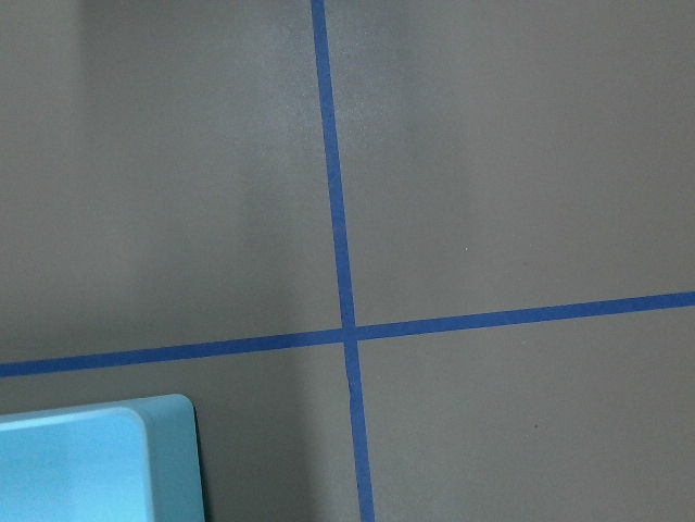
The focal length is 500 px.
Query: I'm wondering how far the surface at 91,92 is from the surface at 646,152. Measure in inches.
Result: 17.0
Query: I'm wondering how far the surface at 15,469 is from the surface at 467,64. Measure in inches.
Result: 18.0
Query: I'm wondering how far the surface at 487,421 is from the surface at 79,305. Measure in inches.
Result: 12.5
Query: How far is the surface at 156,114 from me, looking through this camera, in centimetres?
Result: 39.2
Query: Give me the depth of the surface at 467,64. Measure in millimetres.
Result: 390
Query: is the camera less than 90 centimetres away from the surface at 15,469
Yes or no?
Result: Yes.
